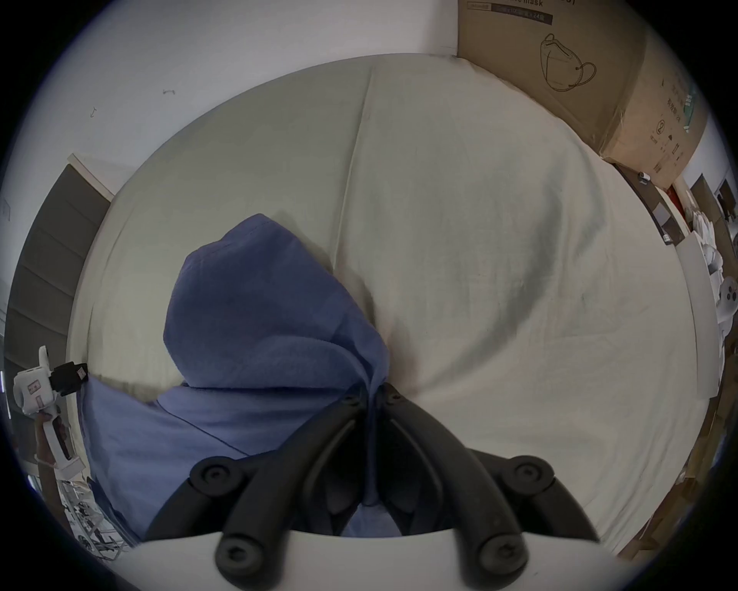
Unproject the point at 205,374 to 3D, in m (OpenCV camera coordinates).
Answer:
(-0.119, 0.057, 0.123)

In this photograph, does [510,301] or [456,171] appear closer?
[510,301]

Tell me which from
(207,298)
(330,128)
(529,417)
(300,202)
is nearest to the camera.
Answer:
(529,417)

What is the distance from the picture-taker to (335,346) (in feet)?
0.372

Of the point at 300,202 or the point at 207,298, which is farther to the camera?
the point at 300,202

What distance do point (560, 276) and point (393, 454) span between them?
0.146m

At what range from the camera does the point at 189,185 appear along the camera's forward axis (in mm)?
203

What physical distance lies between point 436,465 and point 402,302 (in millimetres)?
81

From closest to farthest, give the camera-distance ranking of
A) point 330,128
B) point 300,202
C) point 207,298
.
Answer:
point 207,298, point 300,202, point 330,128

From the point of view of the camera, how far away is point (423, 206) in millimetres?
137

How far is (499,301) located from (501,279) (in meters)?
0.014

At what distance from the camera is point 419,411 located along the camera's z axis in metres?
0.078

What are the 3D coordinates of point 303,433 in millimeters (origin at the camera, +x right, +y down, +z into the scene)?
(-22, 47, 64)

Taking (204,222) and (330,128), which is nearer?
(204,222)

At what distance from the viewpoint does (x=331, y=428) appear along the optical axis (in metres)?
0.067

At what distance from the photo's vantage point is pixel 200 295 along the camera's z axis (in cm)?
12.9

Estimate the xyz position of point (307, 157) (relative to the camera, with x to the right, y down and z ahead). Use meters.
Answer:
(-0.057, -0.128, 0.173)

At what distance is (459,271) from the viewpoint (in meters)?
0.119

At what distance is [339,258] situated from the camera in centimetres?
13.0

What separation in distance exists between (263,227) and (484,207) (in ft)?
0.518

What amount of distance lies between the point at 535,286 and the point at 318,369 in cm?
13.9

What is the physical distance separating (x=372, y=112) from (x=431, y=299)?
23.2 centimetres

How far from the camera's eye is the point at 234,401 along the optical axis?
4.70 inches
